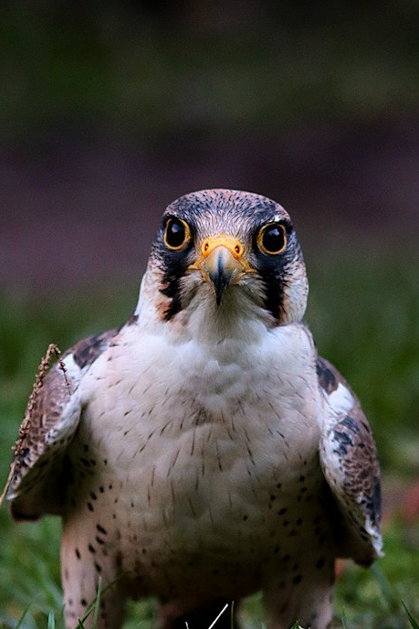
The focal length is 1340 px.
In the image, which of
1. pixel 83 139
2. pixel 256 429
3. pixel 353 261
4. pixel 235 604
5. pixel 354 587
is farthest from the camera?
pixel 83 139

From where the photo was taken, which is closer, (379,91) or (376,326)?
(376,326)

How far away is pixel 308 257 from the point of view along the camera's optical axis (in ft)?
26.2

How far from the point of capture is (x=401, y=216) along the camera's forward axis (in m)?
10.2

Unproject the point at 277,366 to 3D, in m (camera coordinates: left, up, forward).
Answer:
(-0.12, -0.10, 2.46)

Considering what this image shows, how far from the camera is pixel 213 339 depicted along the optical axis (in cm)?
243

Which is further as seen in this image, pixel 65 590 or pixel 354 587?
pixel 354 587

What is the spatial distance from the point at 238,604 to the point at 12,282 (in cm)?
479

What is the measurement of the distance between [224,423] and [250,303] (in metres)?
0.23

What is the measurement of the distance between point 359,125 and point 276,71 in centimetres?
121

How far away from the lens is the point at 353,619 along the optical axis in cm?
310

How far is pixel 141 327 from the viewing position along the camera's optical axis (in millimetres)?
2564

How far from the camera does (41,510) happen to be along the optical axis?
282 cm

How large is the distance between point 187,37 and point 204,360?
1159 centimetres

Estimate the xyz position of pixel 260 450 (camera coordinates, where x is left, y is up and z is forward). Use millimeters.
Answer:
(-92, -245, 2405)

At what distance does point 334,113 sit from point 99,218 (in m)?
3.40

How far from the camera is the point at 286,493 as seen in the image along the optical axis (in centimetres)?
246

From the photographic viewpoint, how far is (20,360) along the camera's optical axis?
497 centimetres

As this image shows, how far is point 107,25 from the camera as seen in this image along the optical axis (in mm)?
13143

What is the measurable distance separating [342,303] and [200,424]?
12.3 feet

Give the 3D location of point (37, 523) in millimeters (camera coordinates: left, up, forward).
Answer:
(475, -576, 3681)

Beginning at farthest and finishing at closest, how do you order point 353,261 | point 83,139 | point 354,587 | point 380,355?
point 83,139
point 353,261
point 380,355
point 354,587

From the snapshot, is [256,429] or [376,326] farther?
[376,326]
